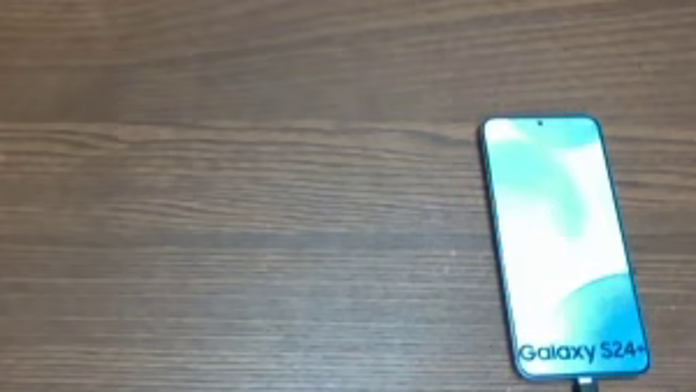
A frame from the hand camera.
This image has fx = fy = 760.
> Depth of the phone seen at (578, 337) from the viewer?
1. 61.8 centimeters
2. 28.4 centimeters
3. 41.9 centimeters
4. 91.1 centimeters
3.
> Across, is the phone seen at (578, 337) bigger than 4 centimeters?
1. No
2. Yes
2.
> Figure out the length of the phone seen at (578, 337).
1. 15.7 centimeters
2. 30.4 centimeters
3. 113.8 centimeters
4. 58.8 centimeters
1.
